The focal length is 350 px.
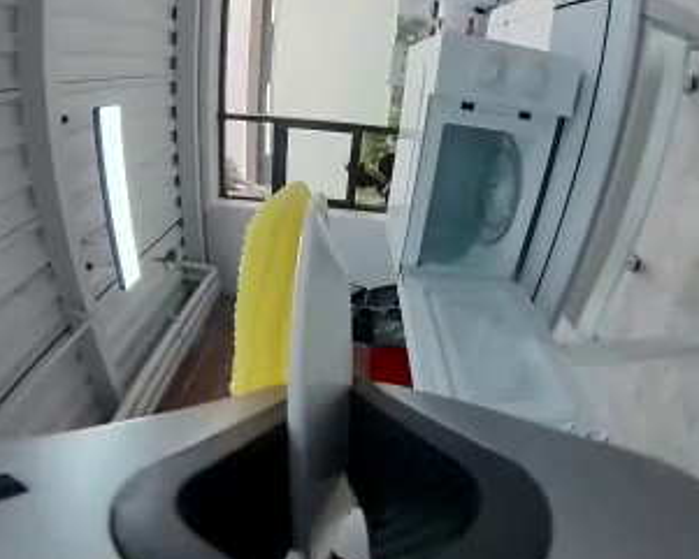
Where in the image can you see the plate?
(312,321)

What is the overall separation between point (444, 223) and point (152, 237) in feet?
9.82

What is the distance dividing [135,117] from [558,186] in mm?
2970

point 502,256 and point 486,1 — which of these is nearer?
point 502,256

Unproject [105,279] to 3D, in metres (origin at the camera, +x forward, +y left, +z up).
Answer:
(2.394, 1.862, -0.058)

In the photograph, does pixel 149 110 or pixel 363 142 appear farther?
pixel 363 142

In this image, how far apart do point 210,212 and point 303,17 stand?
7.467 feet

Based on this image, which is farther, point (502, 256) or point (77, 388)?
point (77, 388)

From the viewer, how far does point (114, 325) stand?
2624 mm

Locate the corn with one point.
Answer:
(270, 288)

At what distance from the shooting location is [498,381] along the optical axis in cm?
47.8

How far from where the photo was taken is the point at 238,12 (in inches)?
107.91

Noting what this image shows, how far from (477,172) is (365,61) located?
293.2 centimetres

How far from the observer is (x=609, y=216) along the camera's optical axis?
59.5 centimetres

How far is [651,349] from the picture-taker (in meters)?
0.73

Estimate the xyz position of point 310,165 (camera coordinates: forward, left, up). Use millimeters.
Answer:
(3607, 429, 1215)

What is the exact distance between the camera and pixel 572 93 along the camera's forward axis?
453 mm

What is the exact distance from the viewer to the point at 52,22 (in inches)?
43.40

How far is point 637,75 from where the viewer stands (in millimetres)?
380
